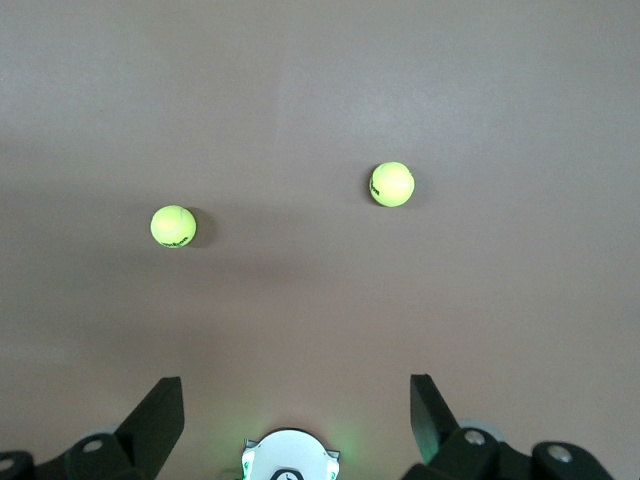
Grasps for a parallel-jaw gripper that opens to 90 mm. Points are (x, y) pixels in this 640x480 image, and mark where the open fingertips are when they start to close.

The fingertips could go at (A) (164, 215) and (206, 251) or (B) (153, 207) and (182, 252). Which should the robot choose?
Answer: B

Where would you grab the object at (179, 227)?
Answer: [[162, 201], [189, 248]]

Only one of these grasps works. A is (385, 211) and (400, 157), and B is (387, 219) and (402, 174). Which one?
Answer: A

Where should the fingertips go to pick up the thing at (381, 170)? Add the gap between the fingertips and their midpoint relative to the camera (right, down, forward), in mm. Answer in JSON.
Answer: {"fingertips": [[376, 208], [406, 159]], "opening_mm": 88, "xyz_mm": [107, -90, 607]}

